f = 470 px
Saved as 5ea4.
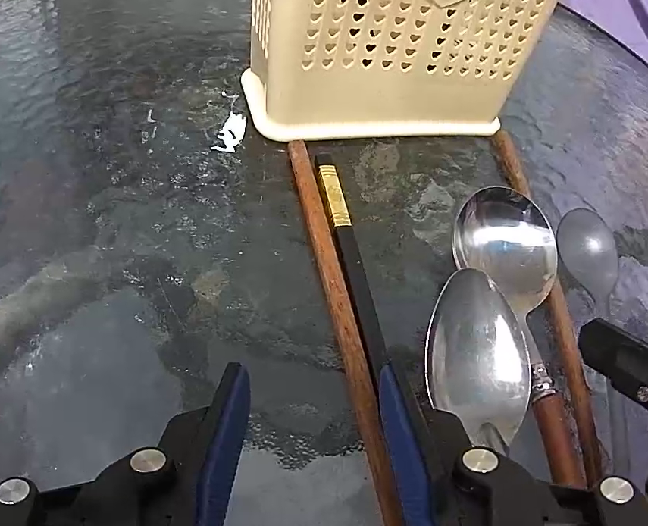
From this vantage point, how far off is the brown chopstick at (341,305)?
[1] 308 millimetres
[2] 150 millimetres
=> 2
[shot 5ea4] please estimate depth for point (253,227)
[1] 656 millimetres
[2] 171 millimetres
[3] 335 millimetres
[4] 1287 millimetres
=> 2
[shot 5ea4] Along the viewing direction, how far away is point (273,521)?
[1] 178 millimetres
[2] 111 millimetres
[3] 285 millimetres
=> 2
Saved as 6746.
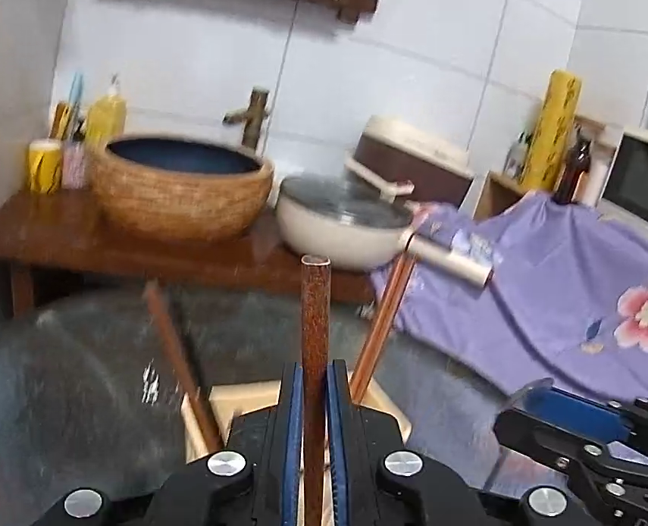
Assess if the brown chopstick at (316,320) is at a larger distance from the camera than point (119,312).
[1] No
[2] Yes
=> 1
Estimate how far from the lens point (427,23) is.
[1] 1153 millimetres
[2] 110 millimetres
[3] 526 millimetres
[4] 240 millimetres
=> 1
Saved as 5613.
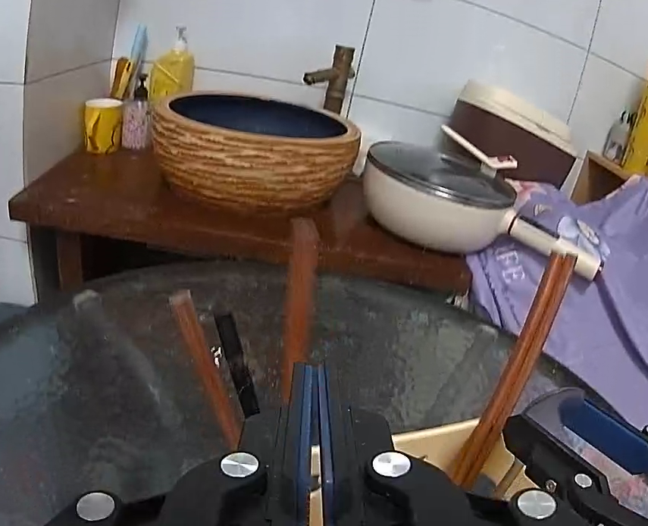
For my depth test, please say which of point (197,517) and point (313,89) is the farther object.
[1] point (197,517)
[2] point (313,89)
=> 2
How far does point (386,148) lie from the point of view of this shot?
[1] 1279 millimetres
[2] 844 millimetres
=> 2
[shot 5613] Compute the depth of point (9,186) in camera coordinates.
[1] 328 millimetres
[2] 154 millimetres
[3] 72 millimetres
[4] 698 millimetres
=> 4
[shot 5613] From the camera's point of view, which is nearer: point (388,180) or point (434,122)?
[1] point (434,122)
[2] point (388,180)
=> 2
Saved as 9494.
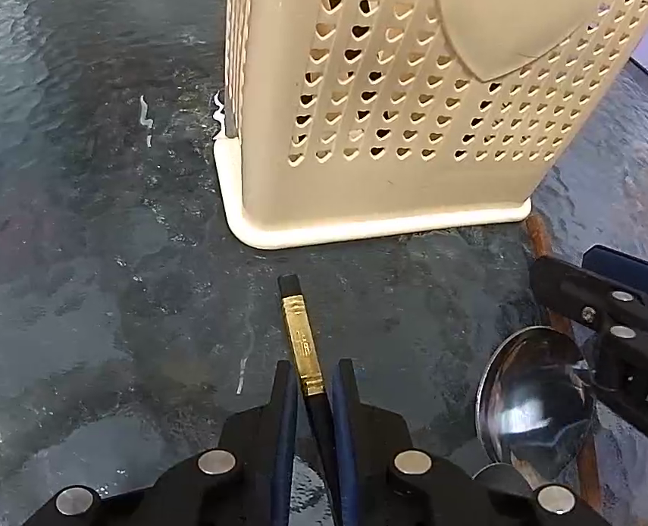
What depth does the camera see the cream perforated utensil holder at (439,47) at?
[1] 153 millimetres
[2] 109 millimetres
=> 2
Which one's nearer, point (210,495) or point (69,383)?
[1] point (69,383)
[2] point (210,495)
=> 2
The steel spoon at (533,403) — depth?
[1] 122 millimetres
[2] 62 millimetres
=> 1
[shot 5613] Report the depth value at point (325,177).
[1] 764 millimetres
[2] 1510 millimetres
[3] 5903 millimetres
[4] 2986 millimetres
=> 1
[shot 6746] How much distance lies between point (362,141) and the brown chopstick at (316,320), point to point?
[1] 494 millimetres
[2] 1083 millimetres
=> 2
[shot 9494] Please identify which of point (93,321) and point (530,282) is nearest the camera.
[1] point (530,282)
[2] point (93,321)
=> 2
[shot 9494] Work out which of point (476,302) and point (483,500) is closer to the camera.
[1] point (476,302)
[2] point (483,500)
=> 2
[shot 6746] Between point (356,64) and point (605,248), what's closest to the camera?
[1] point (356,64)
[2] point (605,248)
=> 2
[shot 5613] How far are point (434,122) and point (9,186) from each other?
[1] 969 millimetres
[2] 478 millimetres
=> 1
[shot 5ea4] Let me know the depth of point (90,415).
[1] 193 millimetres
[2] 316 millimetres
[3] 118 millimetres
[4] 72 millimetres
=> 3
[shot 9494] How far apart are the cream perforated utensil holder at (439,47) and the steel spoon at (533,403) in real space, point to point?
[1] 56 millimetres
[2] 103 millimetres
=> 2
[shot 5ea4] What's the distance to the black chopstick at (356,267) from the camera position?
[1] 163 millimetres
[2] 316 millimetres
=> 1
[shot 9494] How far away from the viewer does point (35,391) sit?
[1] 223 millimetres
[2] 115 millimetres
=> 2
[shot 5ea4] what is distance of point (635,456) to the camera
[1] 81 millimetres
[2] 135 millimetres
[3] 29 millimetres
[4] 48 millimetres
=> 2
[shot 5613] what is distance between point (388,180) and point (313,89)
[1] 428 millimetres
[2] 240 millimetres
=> 1
